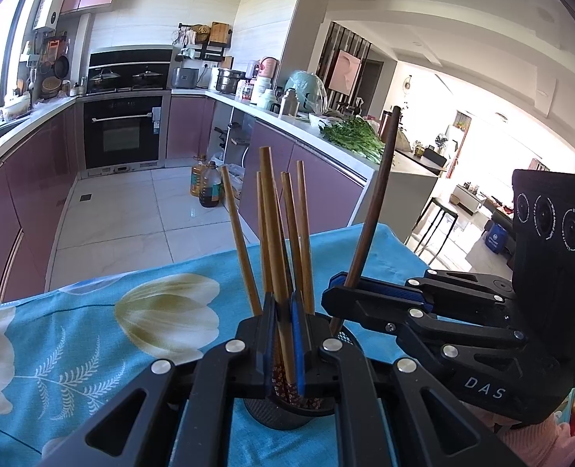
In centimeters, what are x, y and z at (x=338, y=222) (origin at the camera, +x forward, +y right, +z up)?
(85.2, 18.1, 4.0)

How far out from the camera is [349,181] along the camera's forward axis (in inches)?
30.56

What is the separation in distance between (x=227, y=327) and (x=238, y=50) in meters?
2.57

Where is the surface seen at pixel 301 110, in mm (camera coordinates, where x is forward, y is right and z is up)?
(1483, 96, 829)

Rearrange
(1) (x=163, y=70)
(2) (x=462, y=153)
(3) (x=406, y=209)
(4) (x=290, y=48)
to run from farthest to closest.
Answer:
(2) (x=462, y=153) → (1) (x=163, y=70) → (4) (x=290, y=48) → (3) (x=406, y=209)

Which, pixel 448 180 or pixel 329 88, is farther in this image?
pixel 448 180

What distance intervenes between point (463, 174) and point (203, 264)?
239.14 inches

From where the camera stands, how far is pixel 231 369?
0.07m

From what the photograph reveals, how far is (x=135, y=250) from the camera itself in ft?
3.98

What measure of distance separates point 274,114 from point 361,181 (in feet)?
2.21

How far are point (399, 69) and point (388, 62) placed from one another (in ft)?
0.80

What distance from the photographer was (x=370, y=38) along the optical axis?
2760mm

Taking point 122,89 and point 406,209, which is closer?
point 406,209

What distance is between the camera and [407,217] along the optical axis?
3.371 ft

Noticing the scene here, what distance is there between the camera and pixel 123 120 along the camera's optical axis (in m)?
1.56

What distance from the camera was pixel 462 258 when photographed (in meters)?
2.68

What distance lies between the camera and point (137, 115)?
5.275 feet
